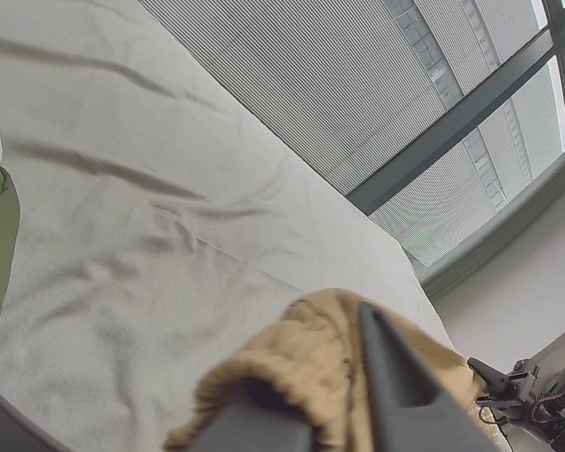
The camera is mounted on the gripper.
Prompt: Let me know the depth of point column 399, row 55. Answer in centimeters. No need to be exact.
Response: 96

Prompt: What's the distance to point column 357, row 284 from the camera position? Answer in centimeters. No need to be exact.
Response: 70

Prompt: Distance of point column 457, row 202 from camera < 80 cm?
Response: no

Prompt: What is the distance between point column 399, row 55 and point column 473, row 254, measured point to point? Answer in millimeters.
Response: 1416

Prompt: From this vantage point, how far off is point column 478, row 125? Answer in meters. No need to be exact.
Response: 1.11

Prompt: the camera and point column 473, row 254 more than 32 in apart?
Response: yes

